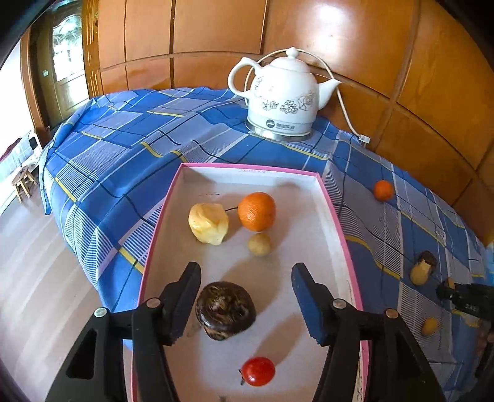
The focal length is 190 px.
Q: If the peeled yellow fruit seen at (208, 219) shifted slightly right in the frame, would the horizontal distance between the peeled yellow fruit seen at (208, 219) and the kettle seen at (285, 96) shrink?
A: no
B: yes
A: B
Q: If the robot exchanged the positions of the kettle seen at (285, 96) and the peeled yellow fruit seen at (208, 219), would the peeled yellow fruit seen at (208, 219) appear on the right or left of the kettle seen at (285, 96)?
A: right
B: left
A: A
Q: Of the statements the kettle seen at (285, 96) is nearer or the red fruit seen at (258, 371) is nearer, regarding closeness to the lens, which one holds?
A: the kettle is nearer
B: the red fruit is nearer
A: B
